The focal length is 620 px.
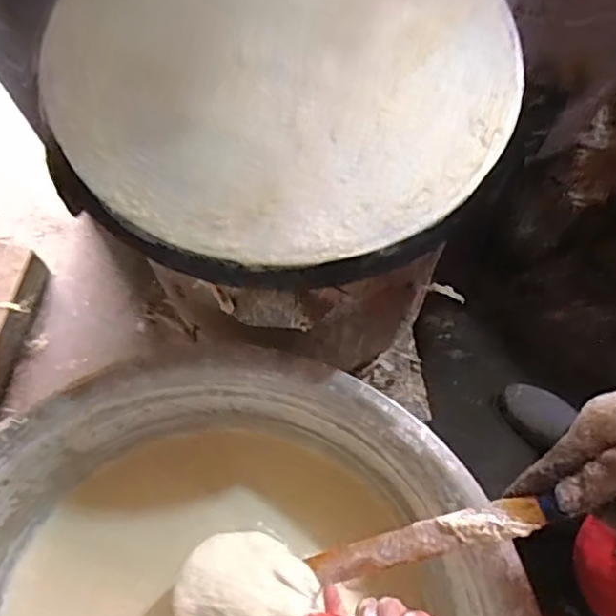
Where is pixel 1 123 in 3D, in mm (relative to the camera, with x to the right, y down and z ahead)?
(-738, -444, 1535)

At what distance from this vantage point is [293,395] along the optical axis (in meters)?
0.609

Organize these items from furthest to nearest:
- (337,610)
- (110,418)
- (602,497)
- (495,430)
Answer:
(495,430), (110,418), (337,610), (602,497)

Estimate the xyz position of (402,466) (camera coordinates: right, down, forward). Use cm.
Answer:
(9.2, 15.3, 59.2)

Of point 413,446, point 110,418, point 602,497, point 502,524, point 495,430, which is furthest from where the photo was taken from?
point 495,430

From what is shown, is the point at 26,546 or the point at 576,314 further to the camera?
the point at 576,314

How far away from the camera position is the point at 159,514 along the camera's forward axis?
67.3 centimetres

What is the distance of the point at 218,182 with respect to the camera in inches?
18.74

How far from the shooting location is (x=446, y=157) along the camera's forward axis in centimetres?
48.5

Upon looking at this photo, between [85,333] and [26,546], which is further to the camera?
[85,333]

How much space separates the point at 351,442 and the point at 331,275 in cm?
24.7

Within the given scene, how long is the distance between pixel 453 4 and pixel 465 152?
0.143m

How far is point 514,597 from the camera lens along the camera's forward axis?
1.691 ft

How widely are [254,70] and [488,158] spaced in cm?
20.0

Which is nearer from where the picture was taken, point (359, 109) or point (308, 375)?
point (359, 109)

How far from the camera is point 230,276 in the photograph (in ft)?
1.534

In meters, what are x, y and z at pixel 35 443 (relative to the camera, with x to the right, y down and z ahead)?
(-0.260, 0.130, 0.598)

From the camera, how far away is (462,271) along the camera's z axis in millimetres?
1461

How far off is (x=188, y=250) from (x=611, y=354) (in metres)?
1.346

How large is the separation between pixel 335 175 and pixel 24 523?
0.493 metres

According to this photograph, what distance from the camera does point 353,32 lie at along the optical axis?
51.9 cm

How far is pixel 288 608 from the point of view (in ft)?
1.699

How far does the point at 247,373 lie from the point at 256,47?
0.944 ft
